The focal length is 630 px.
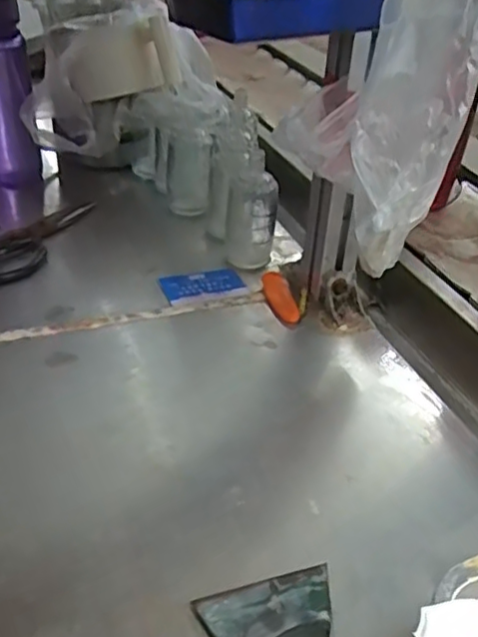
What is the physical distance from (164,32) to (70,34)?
0.111 metres

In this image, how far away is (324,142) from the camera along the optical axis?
1.499 feet

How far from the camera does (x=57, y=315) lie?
1.973ft

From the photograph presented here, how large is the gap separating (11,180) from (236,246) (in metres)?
0.322

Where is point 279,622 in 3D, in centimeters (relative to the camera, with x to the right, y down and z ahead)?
(2.4, 17.4, 35.9)

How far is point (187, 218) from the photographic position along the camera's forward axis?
0.786 meters

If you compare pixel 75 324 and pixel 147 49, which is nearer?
pixel 75 324

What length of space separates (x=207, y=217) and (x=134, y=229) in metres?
0.092

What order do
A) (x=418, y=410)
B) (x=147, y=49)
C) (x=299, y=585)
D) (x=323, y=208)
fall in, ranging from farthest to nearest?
(x=147, y=49)
(x=323, y=208)
(x=418, y=410)
(x=299, y=585)

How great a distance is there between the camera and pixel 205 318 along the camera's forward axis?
0.619 m

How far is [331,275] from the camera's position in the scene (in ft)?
2.007

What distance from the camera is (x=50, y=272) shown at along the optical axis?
2.146 ft

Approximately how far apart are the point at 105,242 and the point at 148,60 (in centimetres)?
25.4

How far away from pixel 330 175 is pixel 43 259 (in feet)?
1.085

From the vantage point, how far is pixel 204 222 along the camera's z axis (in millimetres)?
780

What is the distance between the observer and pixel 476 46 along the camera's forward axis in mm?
368

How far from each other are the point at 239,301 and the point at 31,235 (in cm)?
24.7

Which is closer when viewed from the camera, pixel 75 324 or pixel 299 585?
pixel 299 585

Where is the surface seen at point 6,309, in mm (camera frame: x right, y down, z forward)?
(-214, -8, 593)

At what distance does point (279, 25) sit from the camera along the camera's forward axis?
43.3cm

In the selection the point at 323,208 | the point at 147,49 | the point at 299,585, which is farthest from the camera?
the point at 147,49

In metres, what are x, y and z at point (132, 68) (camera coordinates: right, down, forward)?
(-0.131, -0.309, 0.795)
